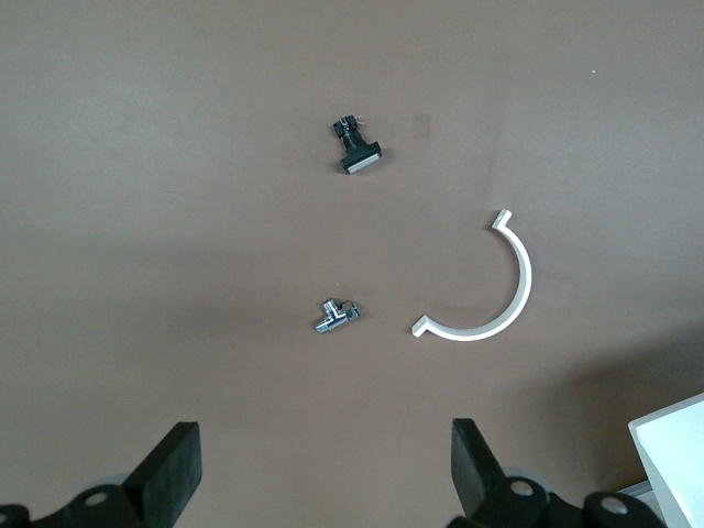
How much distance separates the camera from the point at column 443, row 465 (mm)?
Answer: 596
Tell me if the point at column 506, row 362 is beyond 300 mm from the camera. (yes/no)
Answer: yes
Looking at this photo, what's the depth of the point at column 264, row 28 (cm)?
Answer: 51.3
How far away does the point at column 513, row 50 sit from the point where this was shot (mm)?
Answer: 505
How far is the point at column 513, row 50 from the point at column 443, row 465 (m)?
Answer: 0.550
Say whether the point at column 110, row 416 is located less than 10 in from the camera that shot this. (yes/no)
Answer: no
